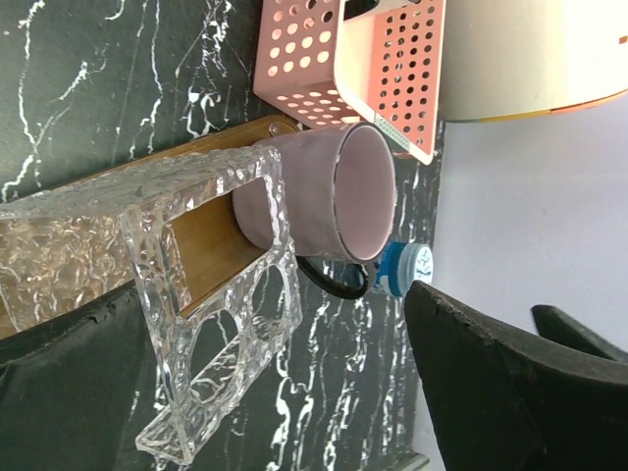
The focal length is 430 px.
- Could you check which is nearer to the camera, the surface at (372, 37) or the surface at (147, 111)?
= surface at (147, 111)
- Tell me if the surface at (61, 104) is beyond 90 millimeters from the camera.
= yes
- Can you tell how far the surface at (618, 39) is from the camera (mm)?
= 496
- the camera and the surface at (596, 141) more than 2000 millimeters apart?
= no
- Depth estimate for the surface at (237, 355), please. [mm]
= 191
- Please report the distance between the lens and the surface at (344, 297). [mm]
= 311
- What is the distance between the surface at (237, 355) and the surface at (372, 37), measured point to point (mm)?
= 435
